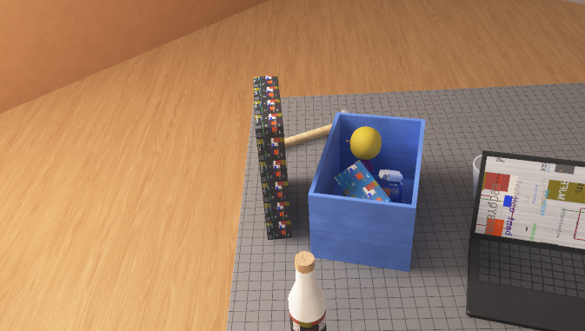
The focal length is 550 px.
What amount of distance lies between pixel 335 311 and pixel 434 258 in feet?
0.792

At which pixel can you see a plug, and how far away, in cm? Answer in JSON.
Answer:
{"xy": [390, 175], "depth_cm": 119.3}

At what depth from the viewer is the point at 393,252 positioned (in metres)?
1.086

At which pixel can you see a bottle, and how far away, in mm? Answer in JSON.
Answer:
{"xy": [307, 312], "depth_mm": 871}

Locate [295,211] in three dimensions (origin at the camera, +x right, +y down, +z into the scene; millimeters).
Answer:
(6, 106, 1267)

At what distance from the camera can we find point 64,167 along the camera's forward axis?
2.527 metres

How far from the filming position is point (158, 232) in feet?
7.046

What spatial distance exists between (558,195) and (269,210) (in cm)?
56.6

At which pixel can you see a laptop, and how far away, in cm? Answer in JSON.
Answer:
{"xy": [556, 248], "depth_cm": 112.1}

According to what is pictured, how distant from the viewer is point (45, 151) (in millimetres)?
2639

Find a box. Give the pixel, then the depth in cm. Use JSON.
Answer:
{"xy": [272, 156], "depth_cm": 106.3}

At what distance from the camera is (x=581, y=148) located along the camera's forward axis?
139.8cm

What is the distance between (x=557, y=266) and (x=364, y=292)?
0.376 meters

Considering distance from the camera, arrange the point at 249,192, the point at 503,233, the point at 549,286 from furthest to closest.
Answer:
the point at 249,192 > the point at 503,233 > the point at 549,286

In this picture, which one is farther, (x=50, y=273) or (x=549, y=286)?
(x=50, y=273)

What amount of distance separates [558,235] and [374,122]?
0.440 meters

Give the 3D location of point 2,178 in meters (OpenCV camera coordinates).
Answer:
(-1.334, 0.060, 2.484)

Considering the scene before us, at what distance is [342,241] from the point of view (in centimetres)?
110.3

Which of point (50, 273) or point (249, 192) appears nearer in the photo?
point (249, 192)

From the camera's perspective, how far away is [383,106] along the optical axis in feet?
5.268

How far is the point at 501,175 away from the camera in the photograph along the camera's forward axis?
1103mm
